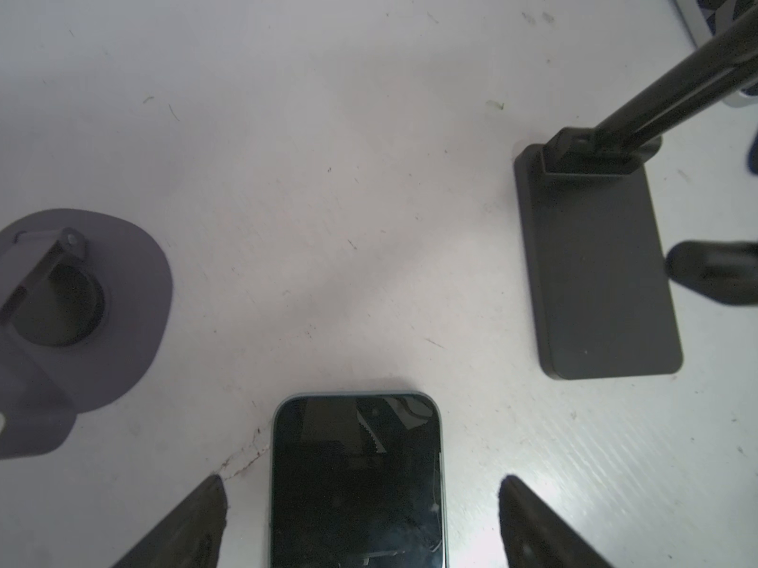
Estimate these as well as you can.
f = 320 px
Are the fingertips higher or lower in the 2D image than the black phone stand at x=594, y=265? lower
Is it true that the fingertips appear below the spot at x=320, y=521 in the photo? no
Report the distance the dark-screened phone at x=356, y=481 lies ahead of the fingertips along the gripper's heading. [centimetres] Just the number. 2.5
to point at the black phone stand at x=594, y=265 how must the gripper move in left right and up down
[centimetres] right 12.7 / up 3.0
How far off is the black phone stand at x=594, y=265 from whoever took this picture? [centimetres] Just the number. 16.4
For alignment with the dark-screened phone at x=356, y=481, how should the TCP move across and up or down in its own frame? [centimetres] right 0.4 / down 3.5
